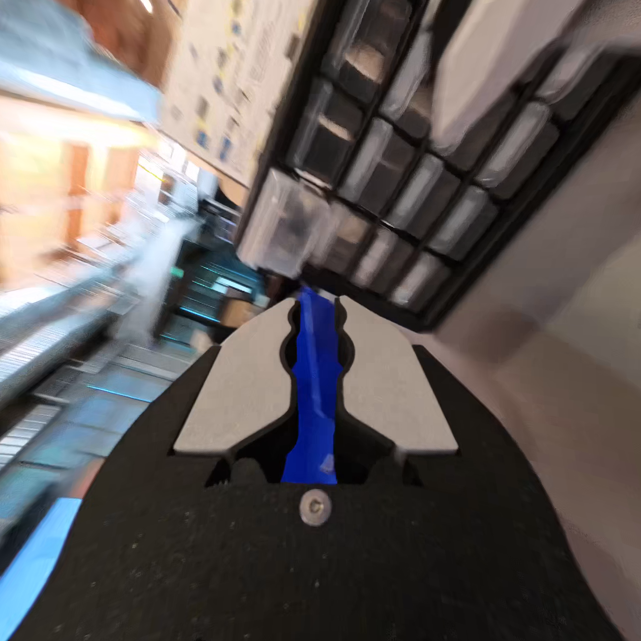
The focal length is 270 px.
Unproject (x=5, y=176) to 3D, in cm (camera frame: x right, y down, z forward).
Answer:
(-280.7, -128.8, 239.9)

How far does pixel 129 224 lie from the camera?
15.094 ft

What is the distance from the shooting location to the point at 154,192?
4492 mm

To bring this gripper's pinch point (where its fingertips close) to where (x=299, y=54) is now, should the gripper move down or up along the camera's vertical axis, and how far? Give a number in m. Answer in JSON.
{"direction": "up", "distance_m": 0.151}

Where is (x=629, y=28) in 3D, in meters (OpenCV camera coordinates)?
(0.075, -0.071, 0.065)

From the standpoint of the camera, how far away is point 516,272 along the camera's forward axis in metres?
0.216

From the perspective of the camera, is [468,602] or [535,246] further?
[535,246]

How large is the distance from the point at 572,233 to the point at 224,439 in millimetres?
251

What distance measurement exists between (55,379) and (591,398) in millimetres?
6002

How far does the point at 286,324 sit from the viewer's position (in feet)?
0.342

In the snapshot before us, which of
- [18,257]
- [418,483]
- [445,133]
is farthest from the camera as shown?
[18,257]

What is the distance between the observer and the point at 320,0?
153 millimetres

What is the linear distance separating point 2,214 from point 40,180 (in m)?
0.824

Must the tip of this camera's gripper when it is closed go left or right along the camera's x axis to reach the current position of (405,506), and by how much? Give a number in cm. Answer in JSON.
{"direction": "right", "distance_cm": 1.7}

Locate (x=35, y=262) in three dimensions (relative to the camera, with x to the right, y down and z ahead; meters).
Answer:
(-3.623, -0.731, 3.415)

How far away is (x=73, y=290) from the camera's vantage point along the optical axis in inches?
135.90

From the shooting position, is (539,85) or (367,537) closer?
(367,537)

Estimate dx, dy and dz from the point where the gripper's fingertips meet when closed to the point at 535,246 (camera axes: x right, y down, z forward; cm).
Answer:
(16.9, -4.8, 6.7)

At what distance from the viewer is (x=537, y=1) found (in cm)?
6.0

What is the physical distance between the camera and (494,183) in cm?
20.6

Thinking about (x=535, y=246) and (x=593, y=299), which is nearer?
(x=593, y=299)

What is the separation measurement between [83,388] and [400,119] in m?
5.892

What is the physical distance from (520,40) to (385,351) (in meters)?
0.088

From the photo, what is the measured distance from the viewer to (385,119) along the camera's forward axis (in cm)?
19.0

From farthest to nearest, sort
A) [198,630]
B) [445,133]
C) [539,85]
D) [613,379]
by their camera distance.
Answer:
1. [539,85]
2. [613,379]
3. [445,133]
4. [198,630]

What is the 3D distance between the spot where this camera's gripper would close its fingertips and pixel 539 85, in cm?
21.8

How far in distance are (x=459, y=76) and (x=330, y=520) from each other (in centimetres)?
11.8
